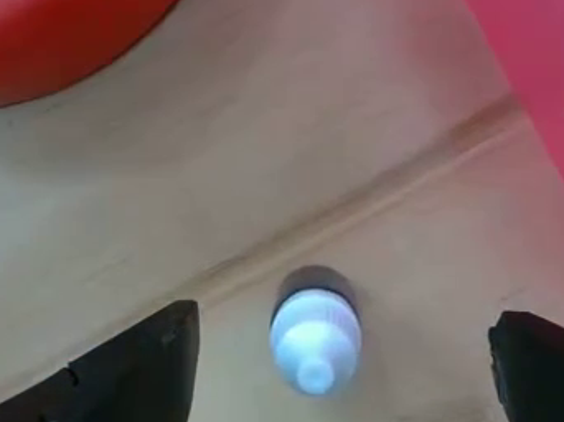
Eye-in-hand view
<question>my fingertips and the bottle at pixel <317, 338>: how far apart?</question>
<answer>0.007 m.</answer>
